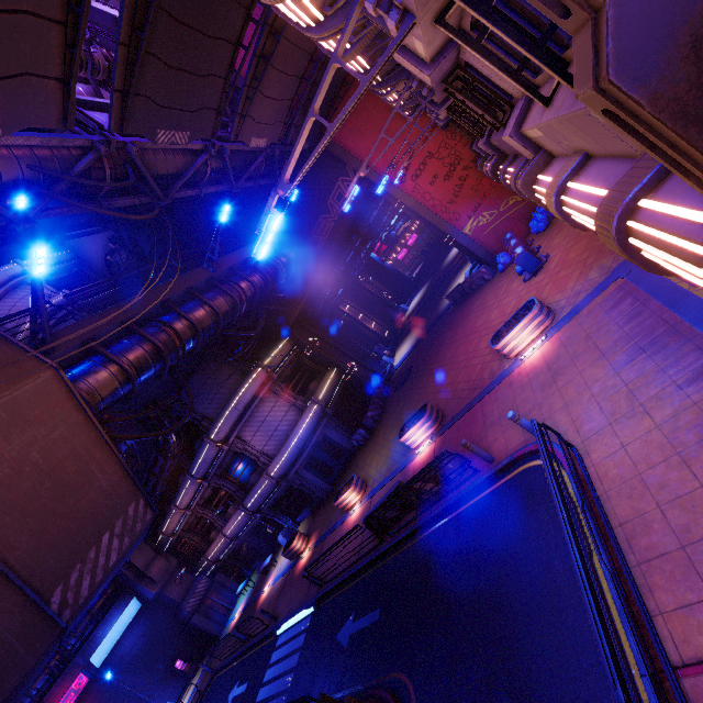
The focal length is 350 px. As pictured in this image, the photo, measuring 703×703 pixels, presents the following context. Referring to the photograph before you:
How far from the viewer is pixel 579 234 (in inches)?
554

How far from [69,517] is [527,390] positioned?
1252 cm

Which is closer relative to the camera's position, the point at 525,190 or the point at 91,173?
the point at 525,190

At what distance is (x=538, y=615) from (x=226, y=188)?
739 inches

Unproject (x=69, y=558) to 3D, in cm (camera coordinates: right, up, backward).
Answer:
(-632, -464, -788)

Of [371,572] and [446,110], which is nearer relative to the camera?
[446,110]

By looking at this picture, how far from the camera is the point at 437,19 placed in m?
3.87

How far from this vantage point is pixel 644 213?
2447mm

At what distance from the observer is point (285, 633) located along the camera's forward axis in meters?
17.6

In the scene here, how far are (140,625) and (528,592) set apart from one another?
36.6 m

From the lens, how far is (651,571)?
17.6 ft

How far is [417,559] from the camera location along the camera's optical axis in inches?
442

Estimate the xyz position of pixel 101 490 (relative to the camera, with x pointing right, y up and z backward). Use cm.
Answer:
(-617, -343, -868)

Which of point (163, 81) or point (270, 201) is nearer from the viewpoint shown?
point (270, 201)

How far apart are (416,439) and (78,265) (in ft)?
119

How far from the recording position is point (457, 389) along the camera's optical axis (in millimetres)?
15781

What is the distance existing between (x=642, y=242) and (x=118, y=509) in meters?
11.4

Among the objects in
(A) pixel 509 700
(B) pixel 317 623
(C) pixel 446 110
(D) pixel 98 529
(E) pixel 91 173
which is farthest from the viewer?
(B) pixel 317 623

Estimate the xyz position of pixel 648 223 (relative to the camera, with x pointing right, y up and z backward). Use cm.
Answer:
(200, 86, -236)

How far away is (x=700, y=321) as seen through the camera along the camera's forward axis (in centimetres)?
707

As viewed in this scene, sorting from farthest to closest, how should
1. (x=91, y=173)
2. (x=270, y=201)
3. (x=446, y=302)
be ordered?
(x=446, y=302) > (x=91, y=173) > (x=270, y=201)

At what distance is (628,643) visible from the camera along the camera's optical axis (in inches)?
201

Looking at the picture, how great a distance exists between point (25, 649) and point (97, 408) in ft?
17.5
